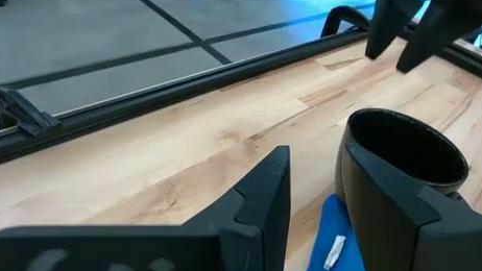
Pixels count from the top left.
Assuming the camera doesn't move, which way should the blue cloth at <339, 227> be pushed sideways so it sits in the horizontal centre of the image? left
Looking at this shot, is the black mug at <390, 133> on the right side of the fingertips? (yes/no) yes
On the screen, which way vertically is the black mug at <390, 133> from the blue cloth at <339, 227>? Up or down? up
